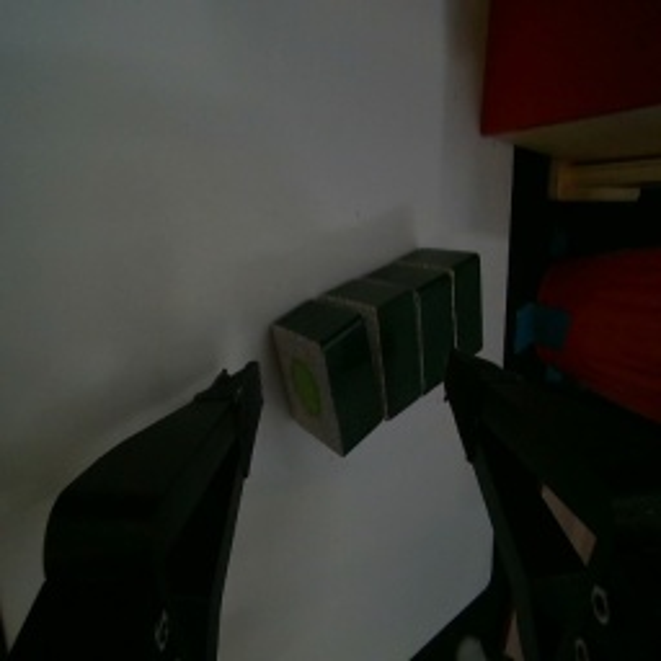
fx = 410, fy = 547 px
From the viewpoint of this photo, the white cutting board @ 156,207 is 138 mm away.
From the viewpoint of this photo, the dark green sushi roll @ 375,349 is 159 mm away.
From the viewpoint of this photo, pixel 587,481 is 75 mm away.
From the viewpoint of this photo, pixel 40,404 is 124 mm away.
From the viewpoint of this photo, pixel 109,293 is 132 mm away.
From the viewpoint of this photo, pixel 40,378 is 124 mm away.
